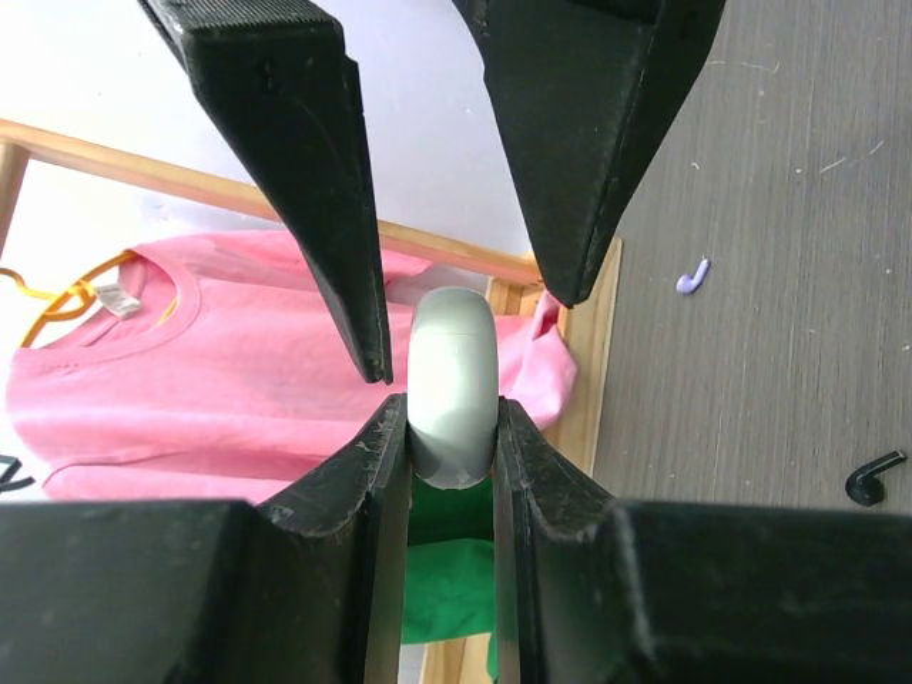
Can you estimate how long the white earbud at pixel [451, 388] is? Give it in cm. Approximately 4.5cm.
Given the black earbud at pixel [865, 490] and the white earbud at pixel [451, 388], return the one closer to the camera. The white earbud.
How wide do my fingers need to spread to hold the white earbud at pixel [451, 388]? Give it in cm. Approximately 1.9cm.
